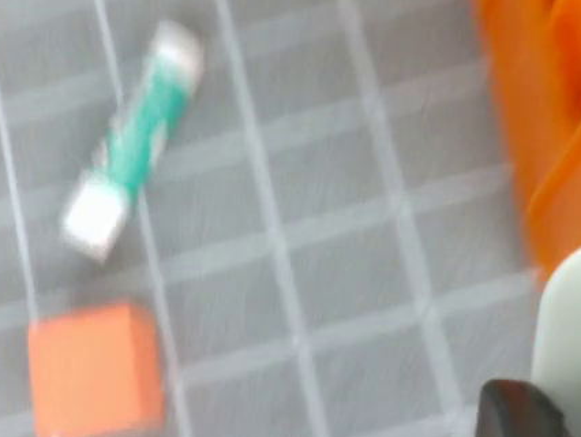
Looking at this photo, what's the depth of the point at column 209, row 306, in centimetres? It's roughly 32.5 centimetres from the lens.
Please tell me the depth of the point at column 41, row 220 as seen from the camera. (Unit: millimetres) 339 millimetres, roughly.
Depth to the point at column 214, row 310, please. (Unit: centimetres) Its depth is about 32.4 centimetres.
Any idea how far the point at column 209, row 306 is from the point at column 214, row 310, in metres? I'd say 0.003 metres.
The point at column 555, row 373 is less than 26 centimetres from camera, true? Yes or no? yes
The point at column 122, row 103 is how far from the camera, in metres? Approximately 0.348 metres.
